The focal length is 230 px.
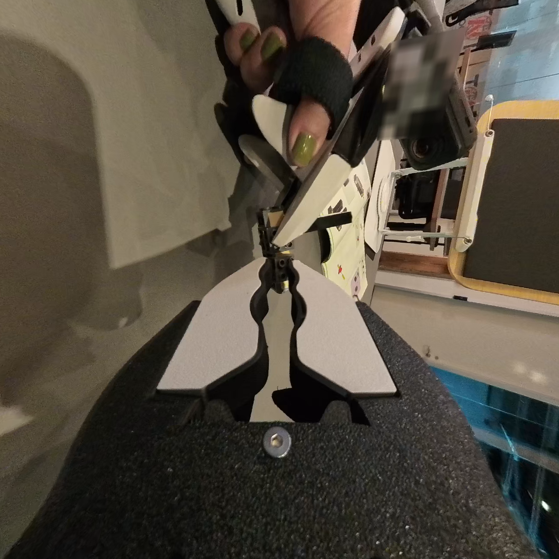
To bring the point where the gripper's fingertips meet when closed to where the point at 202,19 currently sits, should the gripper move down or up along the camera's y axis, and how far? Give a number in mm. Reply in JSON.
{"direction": "up", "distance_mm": 137}

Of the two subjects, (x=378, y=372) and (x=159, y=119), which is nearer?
(x=378, y=372)

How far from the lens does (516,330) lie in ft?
9.41

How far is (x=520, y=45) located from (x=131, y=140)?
228.01 inches

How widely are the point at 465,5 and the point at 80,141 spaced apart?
3.68 metres

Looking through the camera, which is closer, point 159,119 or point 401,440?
point 401,440

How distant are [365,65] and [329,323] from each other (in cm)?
14.1

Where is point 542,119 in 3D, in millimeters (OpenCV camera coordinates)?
(445, -270, 396)

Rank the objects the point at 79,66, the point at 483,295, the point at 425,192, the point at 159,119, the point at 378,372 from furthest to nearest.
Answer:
the point at 483,295 > the point at 425,192 > the point at 159,119 > the point at 79,66 > the point at 378,372

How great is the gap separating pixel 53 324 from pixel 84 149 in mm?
76

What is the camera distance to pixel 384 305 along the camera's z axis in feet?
12.11

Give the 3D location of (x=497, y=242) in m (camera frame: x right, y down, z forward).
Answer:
(0.370, -0.063, 0.399)

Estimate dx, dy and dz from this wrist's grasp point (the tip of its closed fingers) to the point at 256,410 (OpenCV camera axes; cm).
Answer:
(-2.4, 14.6, 10.2)

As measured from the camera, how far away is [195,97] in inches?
5.34

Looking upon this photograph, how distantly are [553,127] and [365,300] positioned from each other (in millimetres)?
433

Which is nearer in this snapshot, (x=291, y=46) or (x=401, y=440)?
(x=401, y=440)

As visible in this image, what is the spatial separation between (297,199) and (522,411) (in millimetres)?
4407

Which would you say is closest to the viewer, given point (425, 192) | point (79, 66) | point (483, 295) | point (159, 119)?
point (79, 66)

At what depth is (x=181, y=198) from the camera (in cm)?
13.9

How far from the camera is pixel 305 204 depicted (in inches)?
4.90

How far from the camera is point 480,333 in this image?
9.953 feet

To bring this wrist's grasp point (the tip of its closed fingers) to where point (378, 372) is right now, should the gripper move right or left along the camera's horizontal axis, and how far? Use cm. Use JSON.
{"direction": "right", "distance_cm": 2.8}

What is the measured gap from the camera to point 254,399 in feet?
0.78

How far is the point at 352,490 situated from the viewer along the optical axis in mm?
43

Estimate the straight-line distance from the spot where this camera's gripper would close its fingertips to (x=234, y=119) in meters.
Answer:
0.11

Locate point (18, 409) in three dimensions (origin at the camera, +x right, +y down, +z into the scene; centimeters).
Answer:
(-10.6, 5.3, 9.5)

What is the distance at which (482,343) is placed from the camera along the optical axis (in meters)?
3.01
